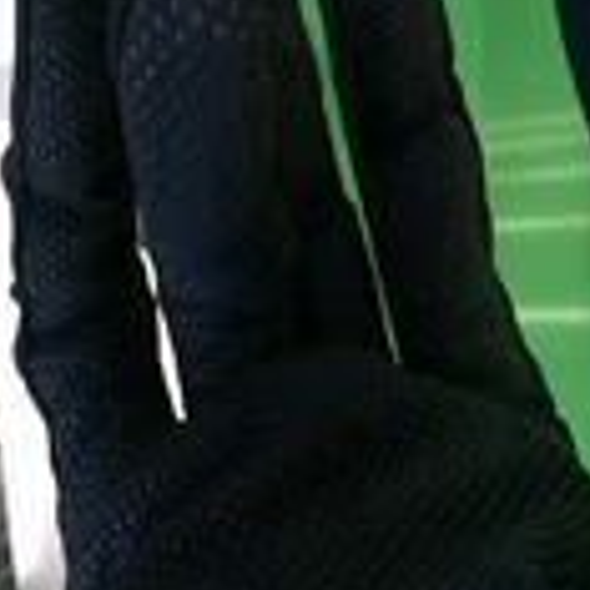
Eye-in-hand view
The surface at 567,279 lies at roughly 72.4 cm from the camera.
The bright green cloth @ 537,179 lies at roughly 72.0 cm from the camera.
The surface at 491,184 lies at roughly 74.7 cm from the camera.
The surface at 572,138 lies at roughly 69.3 cm from the camera.
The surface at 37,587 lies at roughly 381.8 cm from the camera.
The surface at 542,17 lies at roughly 68.4 cm from the camera.
